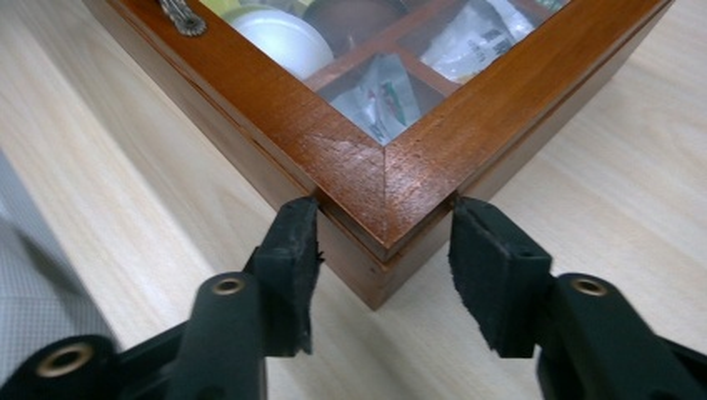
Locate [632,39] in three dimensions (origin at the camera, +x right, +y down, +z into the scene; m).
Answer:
(0.107, -0.062, 0.138)

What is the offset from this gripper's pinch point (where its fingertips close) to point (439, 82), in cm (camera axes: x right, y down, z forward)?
(2.2, -4.8, 1.7)

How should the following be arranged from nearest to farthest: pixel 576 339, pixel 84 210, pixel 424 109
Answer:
pixel 576 339 < pixel 424 109 < pixel 84 210

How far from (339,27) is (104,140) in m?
0.130

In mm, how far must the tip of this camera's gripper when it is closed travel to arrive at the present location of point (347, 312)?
47

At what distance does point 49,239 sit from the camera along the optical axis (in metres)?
0.159

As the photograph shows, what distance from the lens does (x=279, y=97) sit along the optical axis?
0.338 ft

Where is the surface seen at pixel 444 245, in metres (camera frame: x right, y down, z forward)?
(0.039, 0.020, 0.153)

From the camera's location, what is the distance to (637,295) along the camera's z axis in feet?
0.474

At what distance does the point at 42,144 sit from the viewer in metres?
0.179

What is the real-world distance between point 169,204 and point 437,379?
13.3 cm

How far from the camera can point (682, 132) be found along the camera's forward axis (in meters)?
0.187

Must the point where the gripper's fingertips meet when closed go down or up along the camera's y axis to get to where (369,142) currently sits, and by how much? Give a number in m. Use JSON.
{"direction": "up", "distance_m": 0.020}

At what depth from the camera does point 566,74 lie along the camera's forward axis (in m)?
0.109

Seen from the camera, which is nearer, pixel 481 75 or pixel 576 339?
pixel 576 339

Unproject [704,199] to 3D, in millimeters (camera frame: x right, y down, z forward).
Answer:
(163, 0, 167)

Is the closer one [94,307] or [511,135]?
[511,135]

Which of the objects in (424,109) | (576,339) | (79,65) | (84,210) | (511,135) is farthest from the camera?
(79,65)

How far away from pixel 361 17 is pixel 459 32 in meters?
0.043

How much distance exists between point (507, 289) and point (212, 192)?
136mm

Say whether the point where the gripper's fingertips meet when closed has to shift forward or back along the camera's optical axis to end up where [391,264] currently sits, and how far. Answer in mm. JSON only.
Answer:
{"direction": "back", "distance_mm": 28}

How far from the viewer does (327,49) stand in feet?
0.456

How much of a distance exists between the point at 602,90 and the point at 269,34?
0.183 m

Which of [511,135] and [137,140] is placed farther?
[137,140]

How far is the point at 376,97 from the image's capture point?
0.416ft

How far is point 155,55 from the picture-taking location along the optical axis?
5.75 inches

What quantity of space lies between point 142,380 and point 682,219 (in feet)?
0.692
